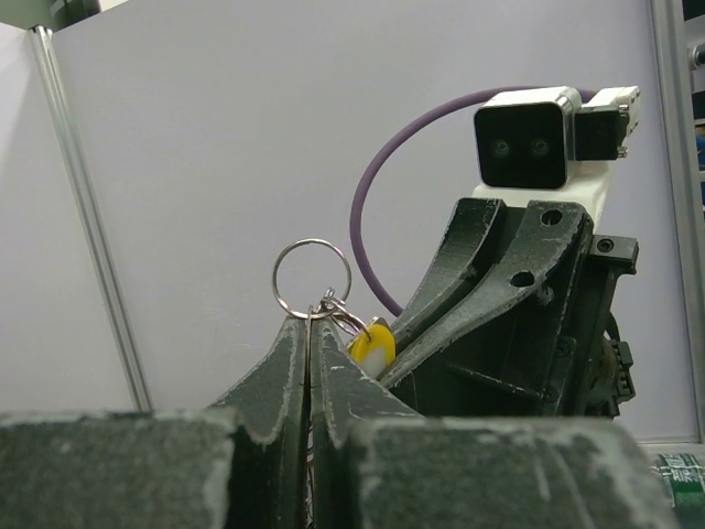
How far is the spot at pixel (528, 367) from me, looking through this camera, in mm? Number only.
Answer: 183
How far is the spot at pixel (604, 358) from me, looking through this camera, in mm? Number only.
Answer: 243
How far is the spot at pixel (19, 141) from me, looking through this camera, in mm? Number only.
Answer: 811
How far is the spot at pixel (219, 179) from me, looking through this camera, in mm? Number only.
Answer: 865
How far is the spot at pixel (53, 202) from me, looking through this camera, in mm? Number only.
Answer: 865
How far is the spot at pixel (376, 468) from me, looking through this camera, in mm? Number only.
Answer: 32
